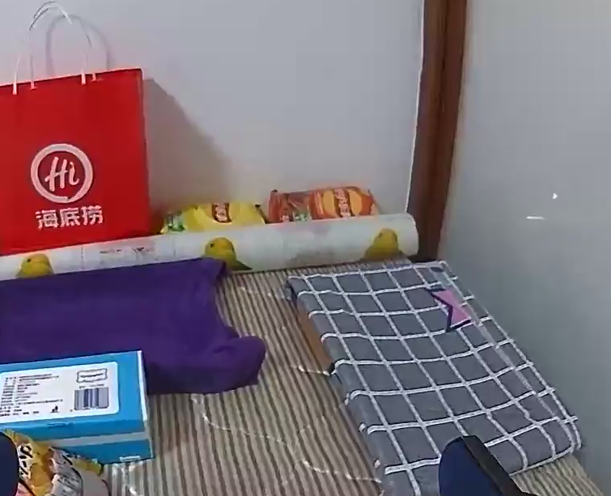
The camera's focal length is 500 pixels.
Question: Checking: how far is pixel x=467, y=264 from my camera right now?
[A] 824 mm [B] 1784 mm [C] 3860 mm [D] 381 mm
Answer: A

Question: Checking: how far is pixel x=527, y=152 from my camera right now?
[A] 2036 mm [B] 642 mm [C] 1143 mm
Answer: B

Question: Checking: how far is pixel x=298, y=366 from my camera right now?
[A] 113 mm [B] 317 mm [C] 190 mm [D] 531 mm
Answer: D

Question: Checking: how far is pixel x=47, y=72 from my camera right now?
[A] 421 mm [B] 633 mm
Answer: B

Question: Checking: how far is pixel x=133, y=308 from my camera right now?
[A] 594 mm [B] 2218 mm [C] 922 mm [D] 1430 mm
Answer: A

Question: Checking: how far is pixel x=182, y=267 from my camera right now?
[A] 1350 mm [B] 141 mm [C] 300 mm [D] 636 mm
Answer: D

